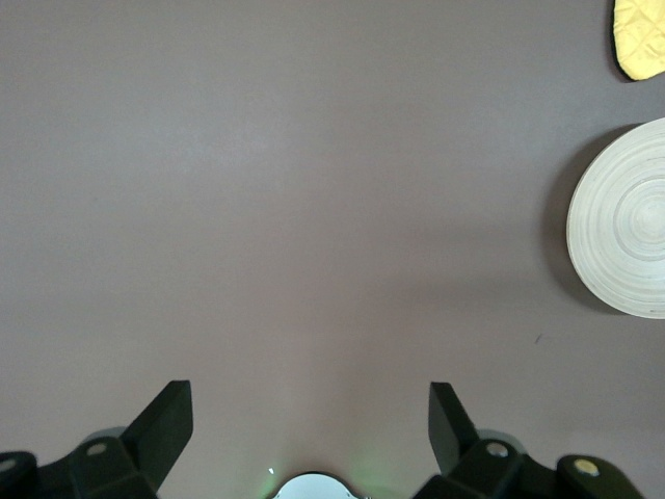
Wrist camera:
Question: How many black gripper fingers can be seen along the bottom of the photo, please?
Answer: Two

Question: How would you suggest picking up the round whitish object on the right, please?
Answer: Grip it gently by its rim and keep it level as you lift.

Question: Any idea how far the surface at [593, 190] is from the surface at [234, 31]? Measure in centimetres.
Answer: 57.8 centimetres.

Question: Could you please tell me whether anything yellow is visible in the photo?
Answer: Yes, there is.

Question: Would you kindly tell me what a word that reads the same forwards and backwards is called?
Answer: A palindrome

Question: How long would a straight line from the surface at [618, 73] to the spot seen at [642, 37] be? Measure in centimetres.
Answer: 4.7 centimetres.

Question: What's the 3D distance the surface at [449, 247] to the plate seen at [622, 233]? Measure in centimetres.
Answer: 25.9 centimetres.

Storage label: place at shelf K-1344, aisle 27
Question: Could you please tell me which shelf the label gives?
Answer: The label gives shelf K-1344.

